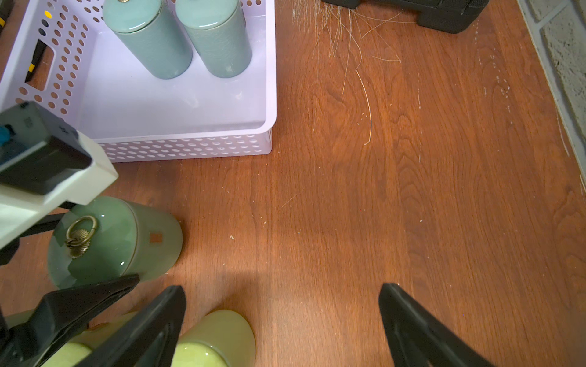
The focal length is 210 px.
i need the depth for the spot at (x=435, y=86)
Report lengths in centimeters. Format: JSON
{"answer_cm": 29.4}
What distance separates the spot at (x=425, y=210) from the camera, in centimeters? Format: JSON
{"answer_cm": 25.5}
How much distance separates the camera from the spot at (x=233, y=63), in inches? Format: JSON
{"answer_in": 11.8}
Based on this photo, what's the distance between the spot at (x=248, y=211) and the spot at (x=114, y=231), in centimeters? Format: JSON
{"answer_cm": 13.6}
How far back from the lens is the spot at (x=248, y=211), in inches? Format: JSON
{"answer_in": 10.6}
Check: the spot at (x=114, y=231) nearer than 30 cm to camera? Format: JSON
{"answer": true}
